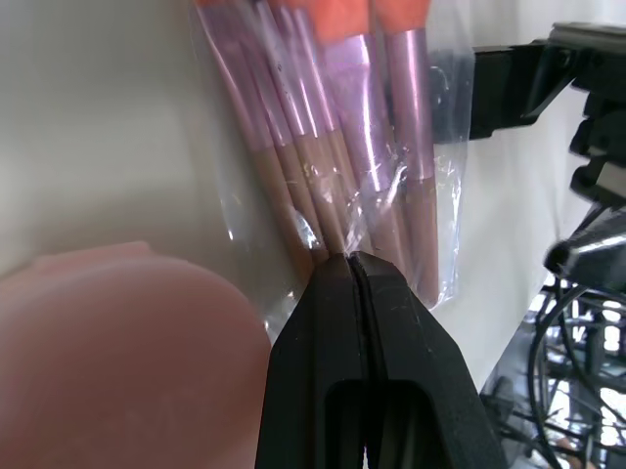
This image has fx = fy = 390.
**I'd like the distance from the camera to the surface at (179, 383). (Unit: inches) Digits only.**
2.6

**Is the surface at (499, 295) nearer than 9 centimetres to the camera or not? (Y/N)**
N.

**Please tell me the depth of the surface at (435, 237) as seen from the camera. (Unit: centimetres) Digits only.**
11.8

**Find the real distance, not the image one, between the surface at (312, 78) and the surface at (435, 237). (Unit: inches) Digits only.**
2.5

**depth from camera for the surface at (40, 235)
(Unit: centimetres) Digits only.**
6.2

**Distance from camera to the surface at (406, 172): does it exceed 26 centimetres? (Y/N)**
N.

